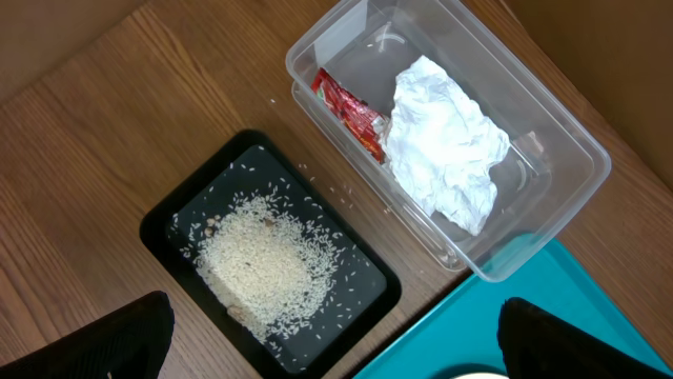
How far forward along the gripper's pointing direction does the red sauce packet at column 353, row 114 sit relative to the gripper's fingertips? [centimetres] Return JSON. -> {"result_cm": 35.7}
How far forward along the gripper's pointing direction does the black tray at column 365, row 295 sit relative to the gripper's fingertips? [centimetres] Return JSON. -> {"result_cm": 25.4}
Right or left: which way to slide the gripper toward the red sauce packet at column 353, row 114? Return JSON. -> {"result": "right"}
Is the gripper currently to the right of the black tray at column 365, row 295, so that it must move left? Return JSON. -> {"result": false}
